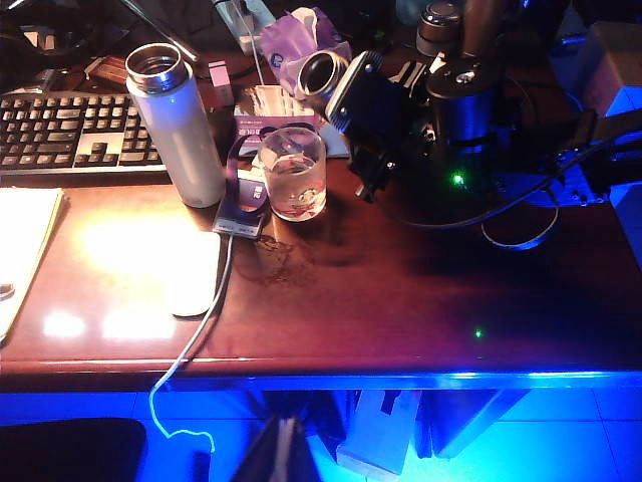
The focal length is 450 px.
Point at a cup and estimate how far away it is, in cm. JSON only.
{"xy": [293, 151], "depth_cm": 53.1}
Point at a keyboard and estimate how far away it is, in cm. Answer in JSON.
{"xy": [67, 138], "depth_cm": 63.6}
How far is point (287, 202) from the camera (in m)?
0.547
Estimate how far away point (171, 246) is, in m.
0.566
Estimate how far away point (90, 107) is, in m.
0.655
